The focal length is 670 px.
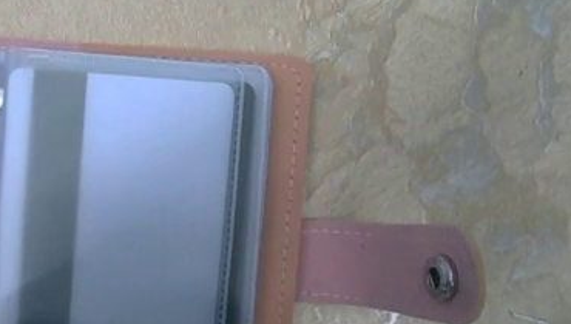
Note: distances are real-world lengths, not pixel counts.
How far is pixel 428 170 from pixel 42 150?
100 millimetres

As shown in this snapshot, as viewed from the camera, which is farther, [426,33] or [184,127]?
[426,33]

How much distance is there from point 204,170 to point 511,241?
87 mm

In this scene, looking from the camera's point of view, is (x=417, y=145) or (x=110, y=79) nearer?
(x=110, y=79)

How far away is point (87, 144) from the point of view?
0.508 ft

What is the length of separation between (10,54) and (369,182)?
0.097m

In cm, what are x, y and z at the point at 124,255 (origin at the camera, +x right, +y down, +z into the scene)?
(-3.9, 2.2, 15.6)

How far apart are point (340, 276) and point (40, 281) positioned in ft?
0.255

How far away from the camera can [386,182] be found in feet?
0.604

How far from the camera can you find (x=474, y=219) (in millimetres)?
189

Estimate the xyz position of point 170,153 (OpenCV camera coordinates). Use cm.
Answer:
(-2.8, -0.2, 15.8)

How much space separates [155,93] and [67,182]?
30mm

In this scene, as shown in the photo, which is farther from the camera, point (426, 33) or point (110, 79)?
point (426, 33)

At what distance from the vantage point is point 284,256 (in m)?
0.172

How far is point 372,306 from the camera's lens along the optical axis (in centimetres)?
18.2

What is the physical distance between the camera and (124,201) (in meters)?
0.156

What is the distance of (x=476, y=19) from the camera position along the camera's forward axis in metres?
0.190

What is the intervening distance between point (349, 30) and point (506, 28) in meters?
0.042

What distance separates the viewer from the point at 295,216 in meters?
0.173

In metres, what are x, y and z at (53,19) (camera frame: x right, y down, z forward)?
(-0.059, -0.037, 0.166)

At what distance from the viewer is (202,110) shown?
6.29 inches
